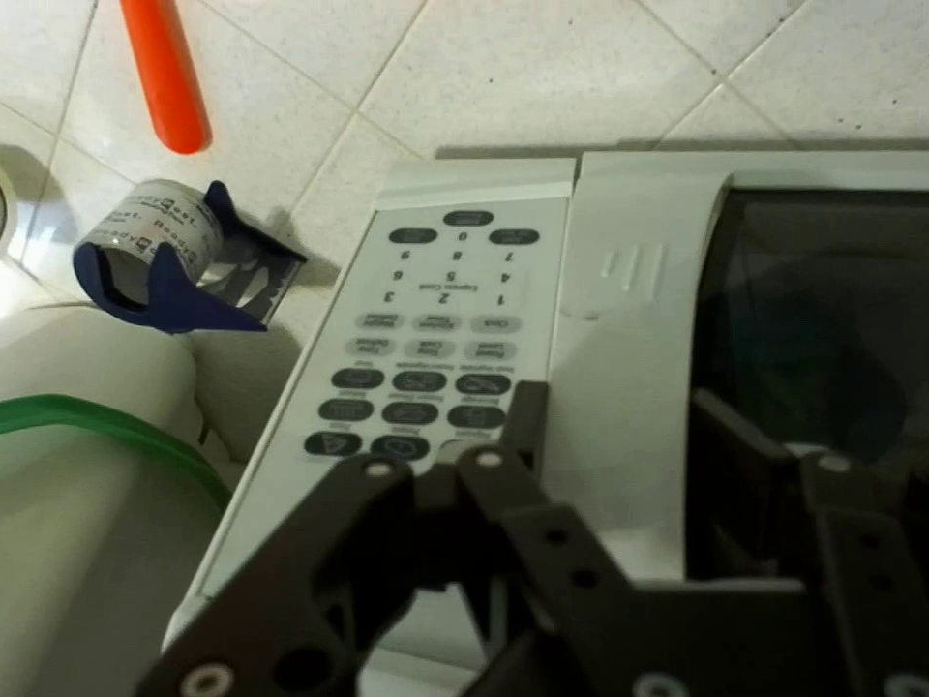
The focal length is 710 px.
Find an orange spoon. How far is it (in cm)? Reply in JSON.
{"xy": [159, 45], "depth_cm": 29.9}
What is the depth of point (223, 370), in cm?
45.3
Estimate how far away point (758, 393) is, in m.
0.262
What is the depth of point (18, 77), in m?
0.328
